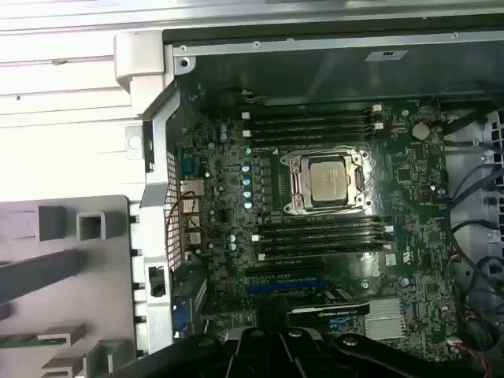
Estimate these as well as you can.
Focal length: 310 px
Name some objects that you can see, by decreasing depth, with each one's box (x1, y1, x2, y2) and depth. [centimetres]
1. black cable: [443, 140, 504, 155], 37.4 cm
2. black cable: [441, 104, 498, 135], 37.3 cm
3. black cable: [447, 169, 504, 212], 35.5 cm
4. green computer motherboard: [177, 100, 458, 360], 35.4 cm
5. silver CPU processor: [280, 146, 371, 215], 35.3 cm
6. black cable: [461, 308, 500, 354], 35.2 cm
7. silver metal heatsink: [365, 298, 406, 340], 34.6 cm

